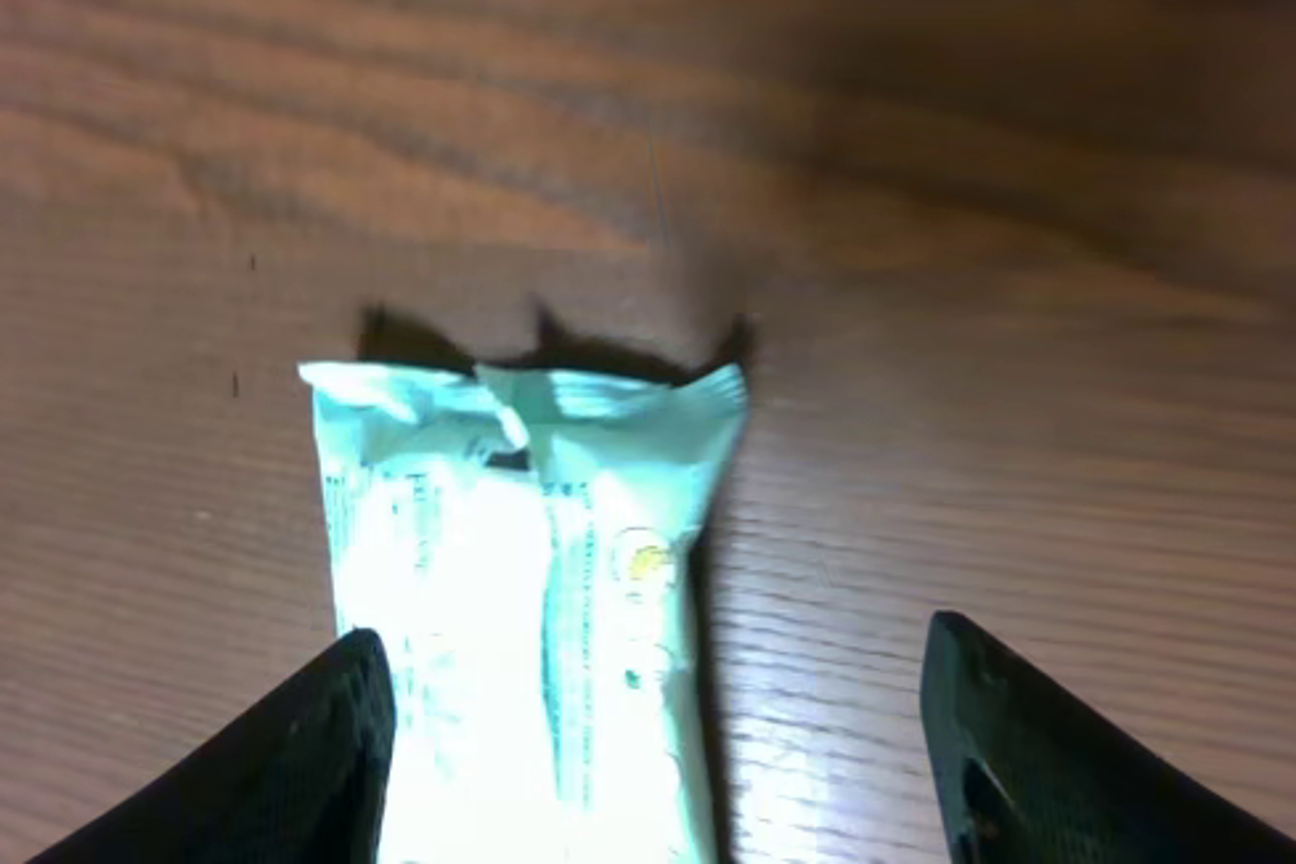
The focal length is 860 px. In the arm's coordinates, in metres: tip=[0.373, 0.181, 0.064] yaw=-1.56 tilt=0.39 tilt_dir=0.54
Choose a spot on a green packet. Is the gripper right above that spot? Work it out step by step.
Green packet: pixel (520, 481)
Where the gripper would land: (718, 530)
Gap right in the image ≈ -0.033 m
Gap up in the image ≈ 0.012 m
Image right, in the arm's axes = (cos(yaw), sin(yaw)) = (cos(-1.56), sin(-1.56)) = (0.011, -1.000)
Image up, in the arm's axes = (-sin(yaw), cos(yaw)) = (1.000, 0.011)
Move = gap right × image right + gap up × image up = -0.033 × (0.011, -1.000) + 0.012 × (1.000, 0.011) = (0.012, 0.033) m
Target = tip + move = (0.373, 0.181) + (0.012, 0.033) = (0.385, 0.214) m
Distance to move = √(0.012² + 0.033²) = 0.035 m
Lined up (within 0.02 m)? 0.035 ≥ 0.02, so no
